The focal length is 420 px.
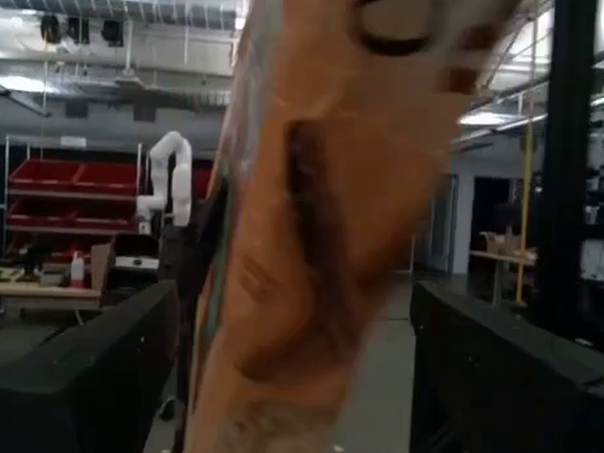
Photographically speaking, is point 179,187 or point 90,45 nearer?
point 179,187

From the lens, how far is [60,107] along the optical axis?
4538 mm

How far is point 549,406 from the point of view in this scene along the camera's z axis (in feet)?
0.221

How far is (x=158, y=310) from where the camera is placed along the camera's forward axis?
3.41 inches

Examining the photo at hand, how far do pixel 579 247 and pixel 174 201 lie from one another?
2.308 m

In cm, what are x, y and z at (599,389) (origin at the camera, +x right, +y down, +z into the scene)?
(4.0, 2.2, 6.0)

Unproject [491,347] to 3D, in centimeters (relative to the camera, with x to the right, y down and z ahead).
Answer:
(3.4, 2.2, 8.0)

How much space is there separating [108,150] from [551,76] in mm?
4852

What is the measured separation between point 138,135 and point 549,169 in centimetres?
477.7

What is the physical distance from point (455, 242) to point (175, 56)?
12.203ft

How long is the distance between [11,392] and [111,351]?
0.017m

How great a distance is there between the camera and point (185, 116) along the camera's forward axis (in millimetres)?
4697

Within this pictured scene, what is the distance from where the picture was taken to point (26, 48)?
398.5 cm

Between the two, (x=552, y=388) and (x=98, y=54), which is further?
(x=98, y=54)

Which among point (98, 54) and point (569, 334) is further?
point (98, 54)

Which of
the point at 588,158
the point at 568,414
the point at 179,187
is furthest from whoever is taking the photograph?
the point at 179,187

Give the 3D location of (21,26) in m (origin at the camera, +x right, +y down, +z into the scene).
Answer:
(-2.806, -2.001, 3.975)

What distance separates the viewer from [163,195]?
2530mm

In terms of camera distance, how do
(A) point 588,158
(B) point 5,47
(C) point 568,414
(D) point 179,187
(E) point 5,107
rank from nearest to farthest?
(C) point 568,414, (A) point 588,158, (D) point 179,187, (B) point 5,47, (E) point 5,107

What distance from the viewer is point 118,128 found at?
4620 millimetres

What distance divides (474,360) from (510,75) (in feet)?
17.073

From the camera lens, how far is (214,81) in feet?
14.551

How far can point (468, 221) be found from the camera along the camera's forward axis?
16.573 ft
